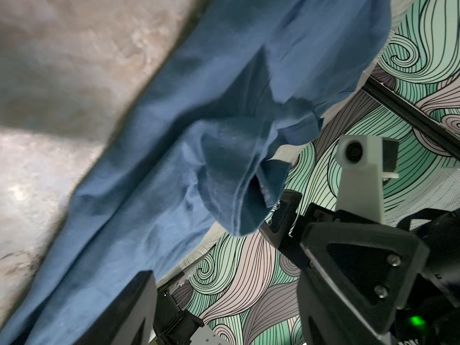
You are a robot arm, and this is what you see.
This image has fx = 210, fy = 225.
From the wrist cam's point of view, where is the cloth at (x=287, y=37) relative to the gripper's aim, horizontally and vertically (centimeters)?
Answer: right 3.2 cm; up 9.1 cm
Along the approach vector, what's the offset from the TCP to the cloth at (x=287, y=37) (centimeters)?
Answer: about 6.2 cm
